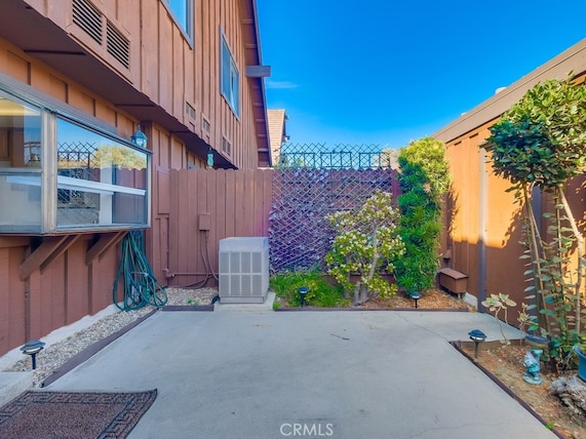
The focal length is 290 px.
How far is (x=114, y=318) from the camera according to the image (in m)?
3.39

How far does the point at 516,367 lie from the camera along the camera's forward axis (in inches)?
89.0

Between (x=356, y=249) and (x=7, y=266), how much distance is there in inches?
133

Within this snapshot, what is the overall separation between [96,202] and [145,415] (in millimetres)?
2012

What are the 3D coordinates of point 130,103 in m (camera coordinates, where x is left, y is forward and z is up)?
(1.92, 3.51, 1.38)

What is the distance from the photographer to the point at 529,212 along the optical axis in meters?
2.35

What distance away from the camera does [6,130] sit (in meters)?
2.22

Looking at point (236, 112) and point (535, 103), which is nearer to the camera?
point (535, 103)

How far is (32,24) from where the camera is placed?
6.93ft

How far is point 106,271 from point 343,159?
3433 mm

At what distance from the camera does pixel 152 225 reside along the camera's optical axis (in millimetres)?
4127

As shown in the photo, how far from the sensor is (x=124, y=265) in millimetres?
3692

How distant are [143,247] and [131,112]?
1784 millimetres

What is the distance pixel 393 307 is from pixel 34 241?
381cm

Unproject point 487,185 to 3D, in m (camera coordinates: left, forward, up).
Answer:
(-2.39, 3.46, 0.42)

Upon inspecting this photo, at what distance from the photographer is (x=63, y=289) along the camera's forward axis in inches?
111

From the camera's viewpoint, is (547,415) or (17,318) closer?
(547,415)

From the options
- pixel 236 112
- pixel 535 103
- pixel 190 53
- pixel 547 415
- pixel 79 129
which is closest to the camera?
pixel 547 415

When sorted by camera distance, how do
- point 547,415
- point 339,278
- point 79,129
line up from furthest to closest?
point 339,278 > point 79,129 > point 547,415

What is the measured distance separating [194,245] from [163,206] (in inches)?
28.9

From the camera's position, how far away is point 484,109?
3.39 meters

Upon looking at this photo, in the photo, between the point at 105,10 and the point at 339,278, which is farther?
the point at 339,278

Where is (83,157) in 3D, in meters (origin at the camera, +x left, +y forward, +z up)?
(1.89, 2.69, 0.56)
